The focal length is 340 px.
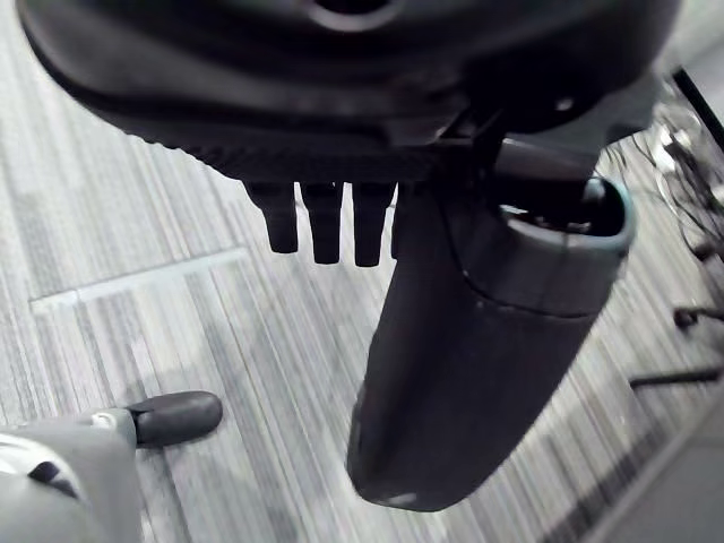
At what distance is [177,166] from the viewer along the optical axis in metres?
0.63

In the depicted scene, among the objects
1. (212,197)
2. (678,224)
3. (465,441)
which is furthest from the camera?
(678,224)

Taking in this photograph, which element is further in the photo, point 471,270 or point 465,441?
point 465,441

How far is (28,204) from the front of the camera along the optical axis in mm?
548

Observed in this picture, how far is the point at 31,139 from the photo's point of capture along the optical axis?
0.58 metres

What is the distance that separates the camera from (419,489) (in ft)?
0.39

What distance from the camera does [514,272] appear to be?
64mm

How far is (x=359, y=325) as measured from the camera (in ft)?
2.09

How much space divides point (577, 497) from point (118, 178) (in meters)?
1.06

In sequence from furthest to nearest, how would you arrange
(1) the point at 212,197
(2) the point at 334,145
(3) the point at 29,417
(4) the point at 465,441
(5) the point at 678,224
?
(5) the point at 678,224
(1) the point at 212,197
(3) the point at 29,417
(4) the point at 465,441
(2) the point at 334,145

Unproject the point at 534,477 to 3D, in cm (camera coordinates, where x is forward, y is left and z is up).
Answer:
(66.3, -30.1, -37.3)

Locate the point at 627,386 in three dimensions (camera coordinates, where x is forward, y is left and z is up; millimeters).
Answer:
(851, -617, -252)

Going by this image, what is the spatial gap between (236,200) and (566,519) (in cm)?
87.9

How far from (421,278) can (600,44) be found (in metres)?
0.05

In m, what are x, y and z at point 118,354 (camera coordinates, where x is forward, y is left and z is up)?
(0.519, 0.394, -0.106)

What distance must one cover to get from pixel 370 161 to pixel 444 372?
5.4 cm

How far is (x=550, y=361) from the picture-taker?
0.288 ft

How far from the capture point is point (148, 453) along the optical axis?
1.623ft

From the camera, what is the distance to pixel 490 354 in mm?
84

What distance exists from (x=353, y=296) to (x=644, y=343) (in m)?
0.83

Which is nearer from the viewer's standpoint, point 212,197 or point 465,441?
point 465,441

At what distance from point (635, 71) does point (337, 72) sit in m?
0.04

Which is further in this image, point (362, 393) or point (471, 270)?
point (362, 393)
